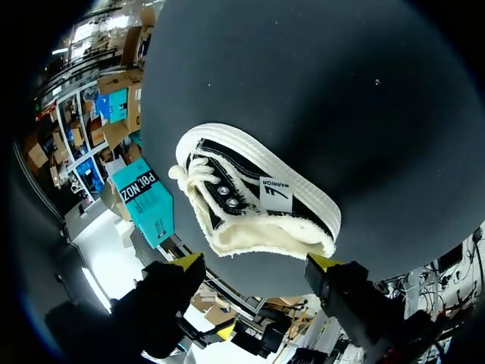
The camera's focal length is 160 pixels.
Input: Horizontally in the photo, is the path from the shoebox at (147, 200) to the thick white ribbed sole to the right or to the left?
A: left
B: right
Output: B
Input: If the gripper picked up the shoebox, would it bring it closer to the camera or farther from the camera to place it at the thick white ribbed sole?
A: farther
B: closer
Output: B
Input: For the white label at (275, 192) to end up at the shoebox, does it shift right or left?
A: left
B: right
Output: A
